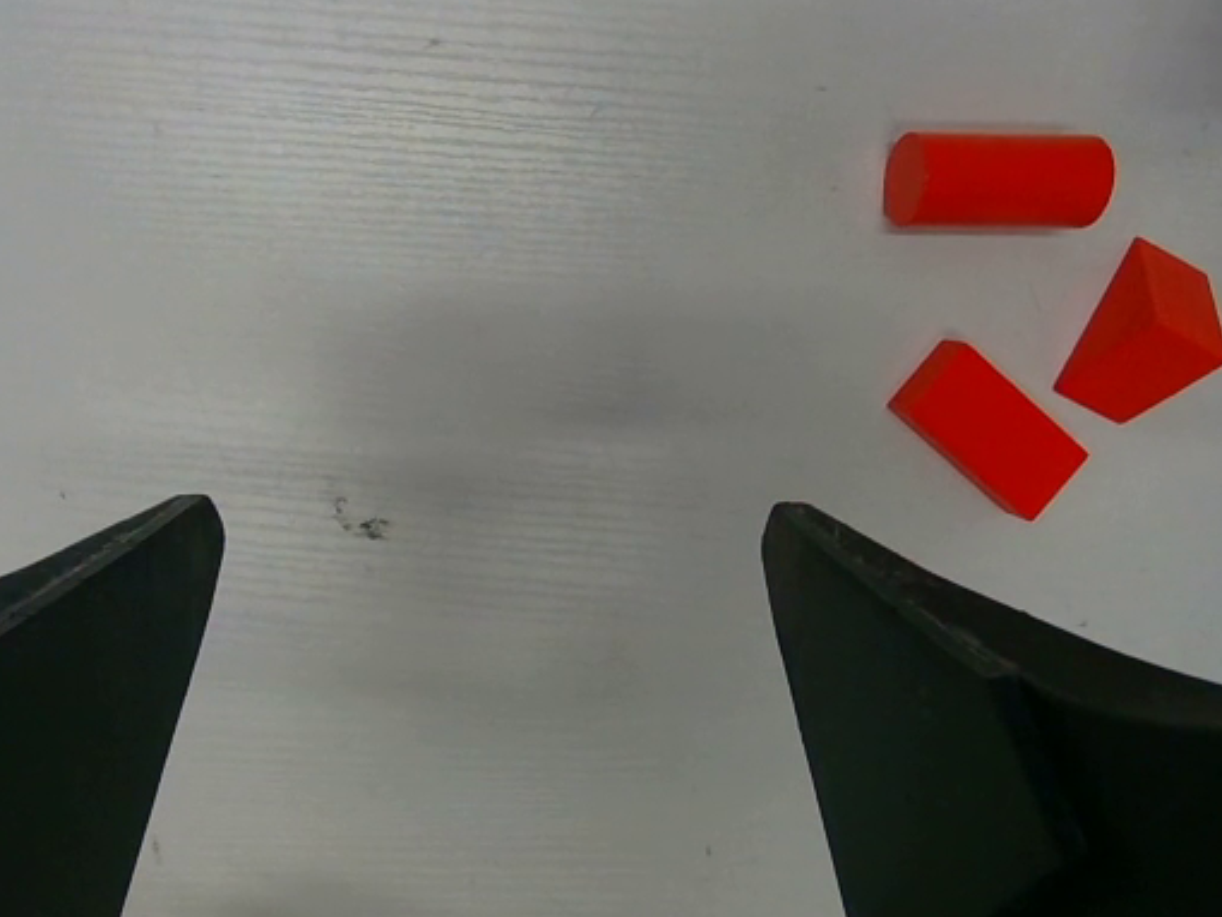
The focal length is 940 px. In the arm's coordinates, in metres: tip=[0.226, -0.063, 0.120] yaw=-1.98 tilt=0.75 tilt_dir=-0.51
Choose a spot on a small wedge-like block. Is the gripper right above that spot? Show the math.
Small wedge-like block: at (959, 404)
Going straight down, the gripper lands at: (471, 421)
Offset right in the image ≈ 0.131 m
Offset up in the image ≈ 0.005 m
Image right, in the arm's axes = (cos(yaw), sin(yaw)) = (cos(-1.98), sin(-1.98)) = (-0.398, -0.917)
Image up, in the arm's axes = (-sin(yaw), cos(yaw)) = (0.917, -0.398)
Move = offset right · image right + offset up · image up = 0.131 · (-0.398, -0.917) + 0.005 · (0.917, -0.398) = (-0.048, -0.122) m
Goal = tip + move = (0.226, -0.063) + (-0.048, -0.122) = (0.178, -0.185) m
Distance to move = √((-0.048)² + (-0.122)²) = 0.131 m
Lined up (within 0.02 m)? 0.131 ≥ 0.02, so no
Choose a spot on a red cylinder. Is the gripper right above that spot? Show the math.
Red cylinder: at (949, 181)
Going straight down, the gripper lands at: (471, 421)
Offset right in the image ≈ 0.118 m
Offset up in the image ≈ 0.063 m
Image right, in the arm's axes = (cos(yaw), sin(yaw)) = (cos(-1.98), sin(-1.98)) = (-0.398, -0.917)
Image up, in the arm's axes = (-sin(yaw), cos(yaw)) = (0.917, -0.398)
Move = offset right · image right + offset up · image up = 0.118 · (-0.398, -0.917) + 0.063 · (0.917, -0.398) = (0.011, -0.133) m
Goal = tip + move = (0.226, -0.063) + (0.011, -0.133) = (0.237, -0.196) m
Distance to move = √(0.011² + (-0.133)²) = 0.133 m
Lined up (within 0.02 m)? 0.133 ≥ 0.02, so no
